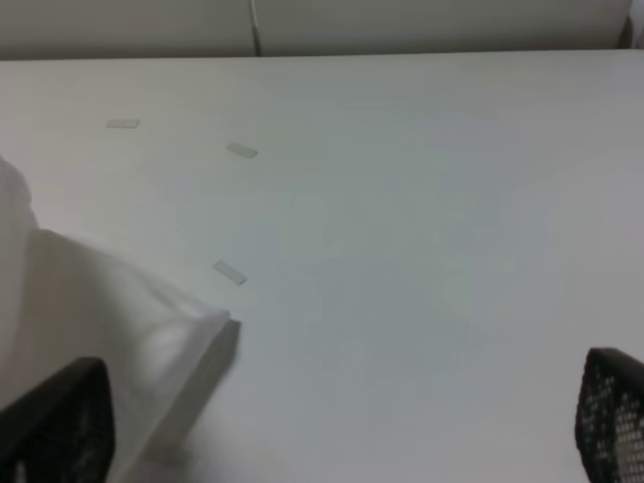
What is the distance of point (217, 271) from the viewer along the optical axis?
1.411 feet

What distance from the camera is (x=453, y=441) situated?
331mm

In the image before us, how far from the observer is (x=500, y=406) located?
1.129 feet

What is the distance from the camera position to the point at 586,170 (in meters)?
0.483

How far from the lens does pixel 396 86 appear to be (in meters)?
0.583

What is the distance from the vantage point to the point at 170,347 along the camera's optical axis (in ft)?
1.209

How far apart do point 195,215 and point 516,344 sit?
0.253 metres

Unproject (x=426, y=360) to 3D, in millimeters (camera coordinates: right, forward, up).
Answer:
(64, 367, -70)

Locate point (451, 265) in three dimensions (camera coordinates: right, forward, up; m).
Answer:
(0.091, 0.421, -0.014)

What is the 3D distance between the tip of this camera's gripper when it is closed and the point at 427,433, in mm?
233

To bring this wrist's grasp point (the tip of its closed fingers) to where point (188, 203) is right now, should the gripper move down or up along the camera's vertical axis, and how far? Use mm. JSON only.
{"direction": "up", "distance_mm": 64}

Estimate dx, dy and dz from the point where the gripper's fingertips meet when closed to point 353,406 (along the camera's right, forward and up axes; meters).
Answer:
(0.015, 0.229, -0.061)

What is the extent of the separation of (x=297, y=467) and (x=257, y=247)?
171 mm

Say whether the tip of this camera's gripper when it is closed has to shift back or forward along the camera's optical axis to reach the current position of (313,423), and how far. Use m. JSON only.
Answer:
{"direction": "forward", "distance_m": 0.223}

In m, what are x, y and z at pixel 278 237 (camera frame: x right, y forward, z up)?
(-0.031, 0.450, 0.006)

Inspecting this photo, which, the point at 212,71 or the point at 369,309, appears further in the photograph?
the point at 212,71

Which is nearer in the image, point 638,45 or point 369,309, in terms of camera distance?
point 369,309

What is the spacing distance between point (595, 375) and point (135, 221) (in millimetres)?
410

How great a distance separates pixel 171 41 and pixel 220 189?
25.1 cm

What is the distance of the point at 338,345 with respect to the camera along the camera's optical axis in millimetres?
379

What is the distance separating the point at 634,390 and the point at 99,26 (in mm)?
665

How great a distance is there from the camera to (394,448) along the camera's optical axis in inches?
12.96

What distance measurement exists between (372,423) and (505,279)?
5.53 inches

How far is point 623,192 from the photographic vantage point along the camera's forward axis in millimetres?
464
